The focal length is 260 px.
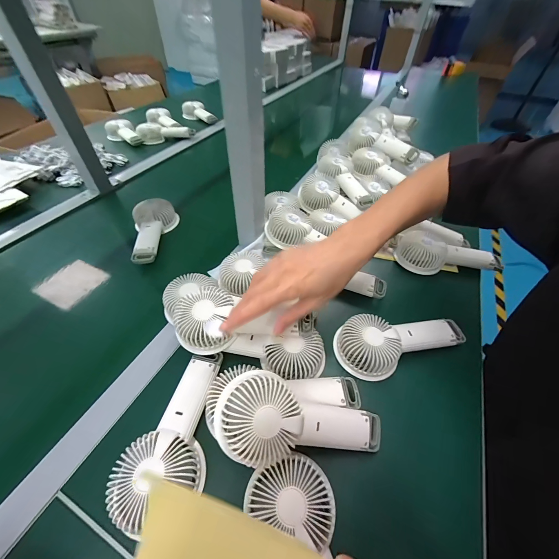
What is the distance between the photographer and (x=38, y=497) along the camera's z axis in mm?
265

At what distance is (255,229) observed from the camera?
50.4 cm

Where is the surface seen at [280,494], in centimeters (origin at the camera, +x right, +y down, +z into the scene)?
(0.1, 20.1, 24.2)

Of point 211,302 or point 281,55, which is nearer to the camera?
point 211,302

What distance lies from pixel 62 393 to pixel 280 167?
182.7cm

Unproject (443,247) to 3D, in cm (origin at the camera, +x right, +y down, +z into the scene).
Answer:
(29.6, -5.8, 46.6)

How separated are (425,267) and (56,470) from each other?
23.38 inches

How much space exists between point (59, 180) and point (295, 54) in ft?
4.162

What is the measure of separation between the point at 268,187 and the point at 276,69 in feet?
2.880

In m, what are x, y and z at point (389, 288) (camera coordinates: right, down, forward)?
(0.205, 0.016, 0.483)

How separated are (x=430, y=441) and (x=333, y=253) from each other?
0.868ft

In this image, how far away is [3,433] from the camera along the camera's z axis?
22.89 inches

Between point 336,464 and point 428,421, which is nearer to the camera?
point 336,464

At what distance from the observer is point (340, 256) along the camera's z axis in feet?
0.977

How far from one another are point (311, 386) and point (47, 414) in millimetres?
751

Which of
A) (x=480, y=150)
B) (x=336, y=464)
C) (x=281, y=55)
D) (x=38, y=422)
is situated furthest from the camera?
(x=281, y=55)

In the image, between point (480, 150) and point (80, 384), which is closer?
point (480, 150)

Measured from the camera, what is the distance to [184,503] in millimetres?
129

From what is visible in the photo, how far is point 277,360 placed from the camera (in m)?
0.333

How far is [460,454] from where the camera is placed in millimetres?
309

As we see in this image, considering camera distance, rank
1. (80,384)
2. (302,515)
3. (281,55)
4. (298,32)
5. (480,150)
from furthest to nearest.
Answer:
(298,32), (281,55), (80,384), (480,150), (302,515)

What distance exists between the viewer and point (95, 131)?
955mm

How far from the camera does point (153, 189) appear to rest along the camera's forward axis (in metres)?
0.758
